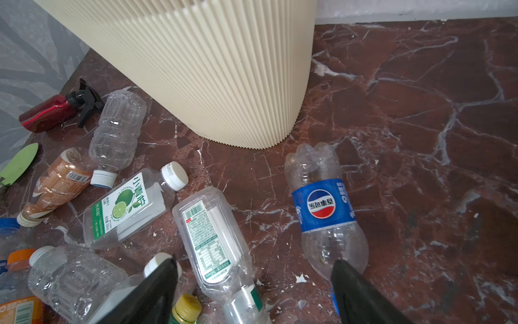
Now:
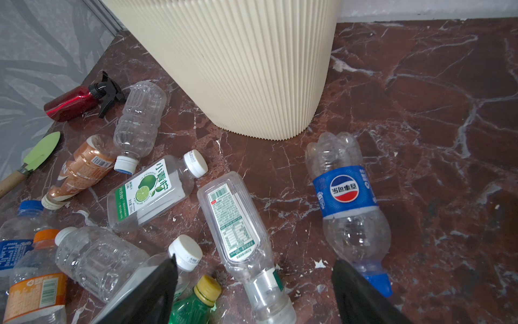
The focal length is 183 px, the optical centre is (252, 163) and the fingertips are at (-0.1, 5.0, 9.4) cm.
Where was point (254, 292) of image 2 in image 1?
[231, 312]
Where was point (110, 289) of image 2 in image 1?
[83, 314]
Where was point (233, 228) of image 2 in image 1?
[208, 248]
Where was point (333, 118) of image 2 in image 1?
[314, 124]
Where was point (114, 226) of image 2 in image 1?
[91, 244]
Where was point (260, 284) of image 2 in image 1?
[239, 302]
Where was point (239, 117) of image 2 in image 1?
[219, 127]
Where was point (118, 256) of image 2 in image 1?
[94, 277]
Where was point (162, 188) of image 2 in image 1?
[139, 203]
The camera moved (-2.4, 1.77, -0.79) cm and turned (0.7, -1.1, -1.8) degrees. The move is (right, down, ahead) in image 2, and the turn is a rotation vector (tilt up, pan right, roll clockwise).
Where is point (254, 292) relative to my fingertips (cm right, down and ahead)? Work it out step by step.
Same point in image 1: (231, 312)
Lens distortion: small
Corrected for the turn = (231, 312) rotated by (-0.7, 1.1, 1.8) degrees = (230, 315)
Disparity in x = 230 - 254 = -24 px
Pixels from centre = 230 - 252 = -22 px
Depth = (focal length * move right - pixels from centre * move ahead) / disparity = (183 * (-2.4) - (-22) * (-0.79)) / (-24) = (-439.2 - 17.38) / (-24) = -456.58 / (-24) = 19.0 cm
Right of the camera ~ 0.2 cm
Down from the camera ~ 12.5 cm
From the fingertips = (right, down, depth) - fingertips = (0.2, 12.5, 19.0) - (-0.1, 5.0, 9.4) = (0.3, 7.5, 9.6) cm
Between the fingers? no
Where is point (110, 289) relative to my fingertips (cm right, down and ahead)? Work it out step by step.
Same point in image 1: (83, 314)
Lens distortion: small
Corrected for the turn = (83, 314) rotated by (-0.7, 1.1, 1.8) degrees = (83, 310)
Disparity in x = 83 - 110 = -27 px
Pixels from centre = 83 - 252 = -169 px
Depth = (focal length * move right - pixels from centre * move ahead) / disparity = (183 * (-2.4) - (-169) * (-0.79)) / (-27) = (-439.2 - 133.51) / (-27) = -572.71 / (-27) = 21.2 cm
Right of the camera ~ -16.5 cm
Down from the camera ~ 13.7 cm
From the fingertips = (right, down, depth) - fingertips = (-16.5, 13.7, 21.2) - (-0.1, 5.0, 9.4) = (-16.4, 8.7, 11.8) cm
Between the fingers? no
